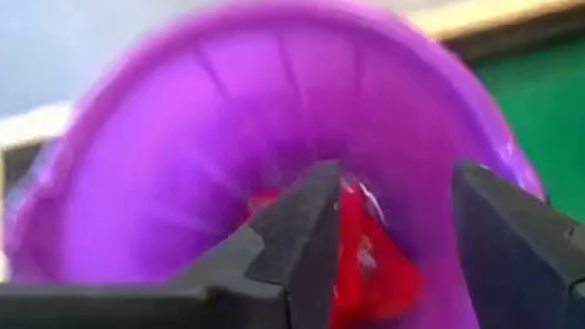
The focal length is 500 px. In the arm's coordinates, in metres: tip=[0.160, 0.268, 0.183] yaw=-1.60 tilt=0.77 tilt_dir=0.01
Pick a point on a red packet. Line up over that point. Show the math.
Red packet: at (368, 264)
Spot straight below the gripper: (390, 260)
Offset right in the picture ≈ -0.010 m
Offset up in the picture ≈ -0.001 m
Picture right, in the arm's axes = (cos(yaw), sin(yaw)) = (cos(-1.60), sin(-1.60)) = (-0.029, -1.000)
Picture up, in the arm's axes = (-sin(yaw), cos(yaw)) = (1.000, -0.029)
Move = offset right · picture right + offset up · picture up = -0.010 · (-0.029, -1.000) + (-0.001) · (1.000, -0.029) = (-0.001, 0.010) m
Target = tip + move = (0.160, 0.268) + (-0.001, 0.010) = (0.159, 0.278) m
Length of the move = √((-0.001)² + 0.010²) = 0.010 m
Lined up before the move (within 0.02 m)? 0.010 < 0.02, so yes
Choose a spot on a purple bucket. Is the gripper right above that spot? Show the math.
Purple bucket: at (244, 124)
Spot straight below the gripper: (390, 260)
Offset right in the picture ≈ -0.070 m
Offset up in the picture ≈ 0.062 m
Picture right, in the arm's axes = (cos(yaw), sin(yaw)) = (cos(-1.60), sin(-1.60)) = (-0.029, -1.000)
Picture up, in the arm's axes = (-sin(yaw), cos(yaw)) = (1.000, -0.029)
Move = offset right · picture right + offset up · picture up = -0.070 · (-0.029, -1.000) + 0.062 · (1.000, -0.029) = (0.064, 0.068) m
Target = tip + move = (0.160, 0.268) + (0.064, 0.068) = (0.224, 0.336) m
Length of the move = √(0.064² + 0.068²) = 0.093 m
Lined up (within 0.02 m)? 0.093 ≥ 0.02, so no
